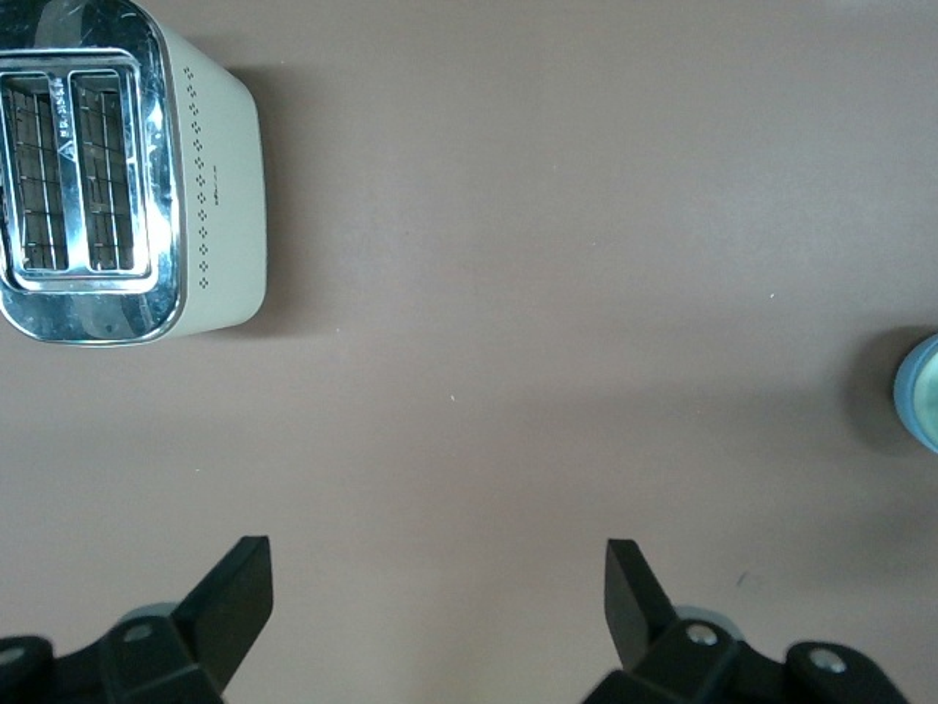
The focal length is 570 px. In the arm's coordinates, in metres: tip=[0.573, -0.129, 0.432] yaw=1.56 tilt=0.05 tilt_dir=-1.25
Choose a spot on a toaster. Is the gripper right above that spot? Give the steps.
Toaster: at (135, 238)
Spot straight below the gripper: (485, 373)
Offset right in the picture: about -0.252 m
Offset up in the picture: about 0.128 m
Picture right, in the arm's axes = (cos(yaw), sin(yaw)) = (cos(1.56), sin(1.56)) = (0.011, 1.000)
Picture up, in the arm's axes = (-sin(yaw), cos(yaw)) = (-1.000, 0.011)
Move = offset right * picture right + offset up * picture up = -0.252 * (0.011, 1.000) + 0.128 * (-1.000, 0.011) = (-0.131, -0.251) m
New position = tip + move = (0.573, -0.129) + (-0.131, -0.251) = (0.442, -0.380) m
Distance to move = sqrt((-0.131)^2 + (-0.251)^2) = 0.283 m
Lined up (within 0.02 m)? 0.283 >= 0.02, so no
